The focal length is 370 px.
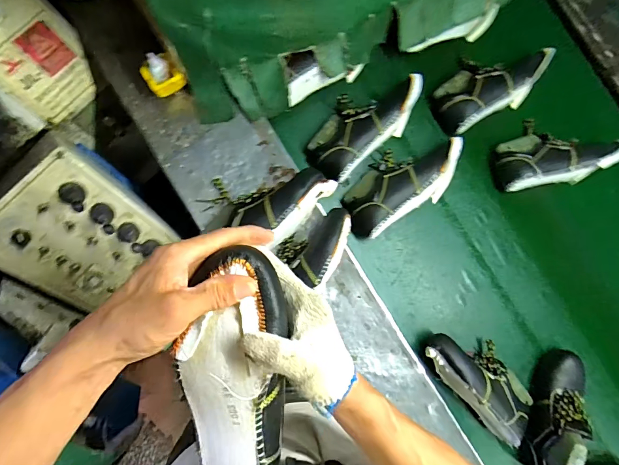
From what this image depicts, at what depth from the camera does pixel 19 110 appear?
73.9 centimetres

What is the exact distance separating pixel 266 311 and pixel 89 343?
0.131 meters

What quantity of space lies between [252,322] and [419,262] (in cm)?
60.1

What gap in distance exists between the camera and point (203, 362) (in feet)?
1.053

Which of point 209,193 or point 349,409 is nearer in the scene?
point 349,409

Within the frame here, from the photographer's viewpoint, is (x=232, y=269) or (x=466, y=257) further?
(x=466, y=257)

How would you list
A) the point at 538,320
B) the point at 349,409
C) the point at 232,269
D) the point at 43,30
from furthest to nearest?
the point at 538,320, the point at 43,30, the point at 349,409, the point at 232,269

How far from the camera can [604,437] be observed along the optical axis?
0.826 m

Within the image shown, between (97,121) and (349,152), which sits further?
(97,121)

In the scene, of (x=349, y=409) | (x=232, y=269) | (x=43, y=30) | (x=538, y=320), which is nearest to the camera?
(x=232, y=269)

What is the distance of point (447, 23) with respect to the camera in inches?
31.55

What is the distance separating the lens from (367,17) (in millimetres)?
752

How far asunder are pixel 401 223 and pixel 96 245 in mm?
628

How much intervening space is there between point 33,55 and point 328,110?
23.55 inches

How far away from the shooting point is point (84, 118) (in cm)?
85.0

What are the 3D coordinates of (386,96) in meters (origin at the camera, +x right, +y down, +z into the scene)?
(0.180, -0.316, 0.864)

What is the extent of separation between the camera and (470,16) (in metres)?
0.804

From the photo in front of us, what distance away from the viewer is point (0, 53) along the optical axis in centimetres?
69.8

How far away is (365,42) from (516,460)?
97.9cm

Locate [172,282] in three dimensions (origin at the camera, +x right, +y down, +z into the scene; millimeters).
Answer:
(-107, 39, 289)

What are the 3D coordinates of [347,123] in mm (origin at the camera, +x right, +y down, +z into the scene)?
(80, -228, 774)

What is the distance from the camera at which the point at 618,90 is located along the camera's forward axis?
34.96 inches

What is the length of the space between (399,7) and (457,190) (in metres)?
0.410
